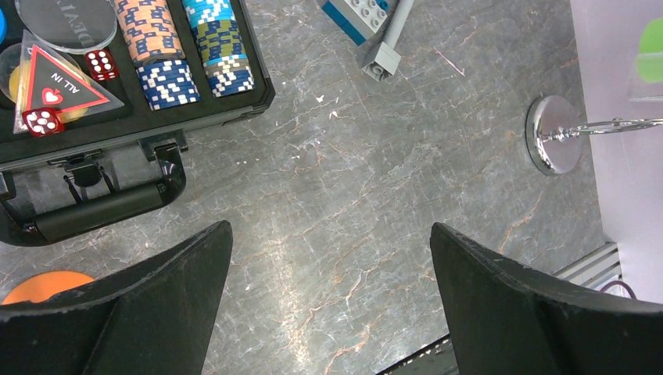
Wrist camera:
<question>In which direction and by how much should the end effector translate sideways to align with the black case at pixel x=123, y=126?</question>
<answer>left: 16.4 centimeters</answer>
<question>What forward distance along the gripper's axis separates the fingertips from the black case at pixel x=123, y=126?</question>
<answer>12.4 centimeters</answer>
